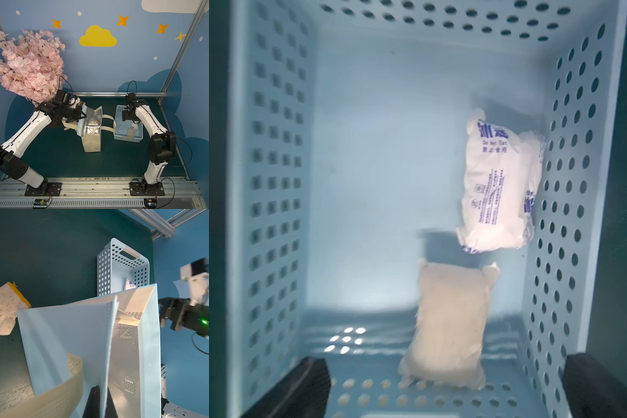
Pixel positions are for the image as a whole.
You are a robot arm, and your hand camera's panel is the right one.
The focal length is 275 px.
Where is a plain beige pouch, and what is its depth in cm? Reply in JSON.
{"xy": [447, 327], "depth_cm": 21.8}
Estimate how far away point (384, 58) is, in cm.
23.0
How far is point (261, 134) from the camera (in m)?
0.172
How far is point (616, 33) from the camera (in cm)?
16.9
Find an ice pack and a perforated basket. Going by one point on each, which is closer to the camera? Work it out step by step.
Ice pack: at (498, 187), depth: about 20.8 cm
Perforated basket: at (270, 200), depth: about 18.5 cm
Depths: 18.5 < 20.8
Closer to the camera: perforated basket
